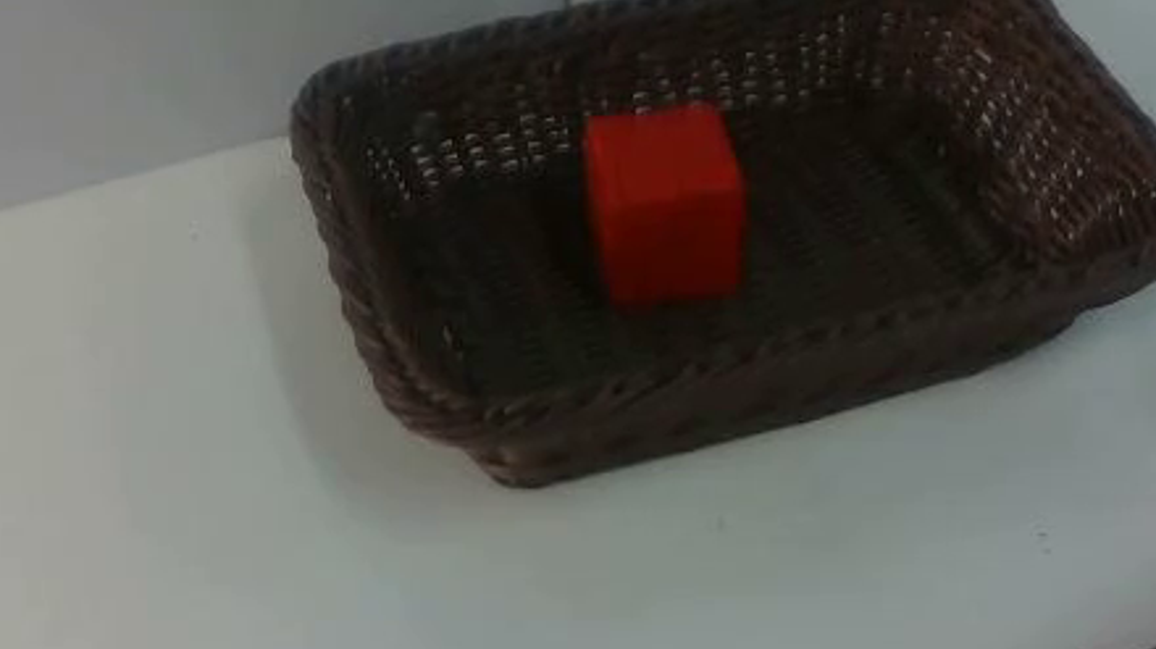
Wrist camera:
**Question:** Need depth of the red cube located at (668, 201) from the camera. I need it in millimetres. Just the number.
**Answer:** 561

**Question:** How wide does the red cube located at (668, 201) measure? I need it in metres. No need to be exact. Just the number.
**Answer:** 0.05

